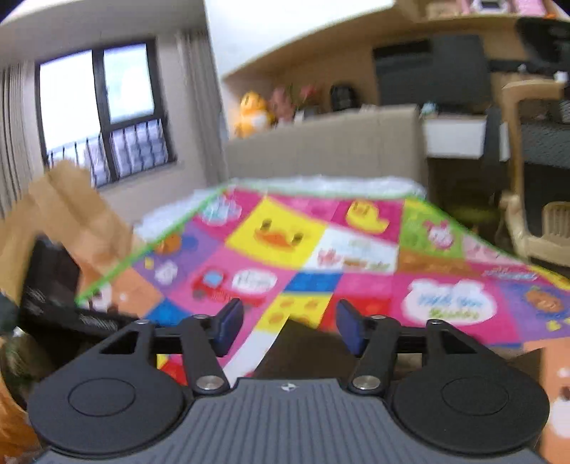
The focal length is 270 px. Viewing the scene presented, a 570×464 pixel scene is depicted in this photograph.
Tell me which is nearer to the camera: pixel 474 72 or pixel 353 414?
pixel 353 414

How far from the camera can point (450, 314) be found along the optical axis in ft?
1.033

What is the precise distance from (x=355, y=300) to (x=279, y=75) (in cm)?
210.8

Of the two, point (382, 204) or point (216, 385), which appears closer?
point (216, 385)

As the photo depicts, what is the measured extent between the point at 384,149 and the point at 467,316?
973mm

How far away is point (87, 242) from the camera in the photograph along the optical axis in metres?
0.394

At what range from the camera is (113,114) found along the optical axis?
76.38 inches

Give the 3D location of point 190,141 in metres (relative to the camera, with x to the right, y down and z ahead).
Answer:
(-1.029, -1.038, 2.444)

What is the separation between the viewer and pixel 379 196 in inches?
32.05

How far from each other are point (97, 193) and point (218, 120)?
7.545ft

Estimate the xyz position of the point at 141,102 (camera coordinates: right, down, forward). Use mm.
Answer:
(-1510, -1407, 2081)

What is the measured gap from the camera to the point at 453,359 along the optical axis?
5.6 centimetres

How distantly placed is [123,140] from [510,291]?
2894 mm

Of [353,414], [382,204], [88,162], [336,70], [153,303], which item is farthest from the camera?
[88,162]

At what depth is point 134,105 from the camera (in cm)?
204.9

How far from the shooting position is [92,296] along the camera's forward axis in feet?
1.213

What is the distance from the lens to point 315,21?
107.7 cm

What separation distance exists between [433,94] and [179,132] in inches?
90.52

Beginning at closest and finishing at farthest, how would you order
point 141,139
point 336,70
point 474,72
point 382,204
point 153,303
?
point 153,303 → point 382,204 → point 474,72 → point 336,70 → point 141,139

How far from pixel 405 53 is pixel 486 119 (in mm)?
960

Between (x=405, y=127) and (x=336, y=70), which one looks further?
(x=336, y=70)

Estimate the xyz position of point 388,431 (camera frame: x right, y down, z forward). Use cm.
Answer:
(1.9, 3.6, 3.8)

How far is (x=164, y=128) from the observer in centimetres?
227.6
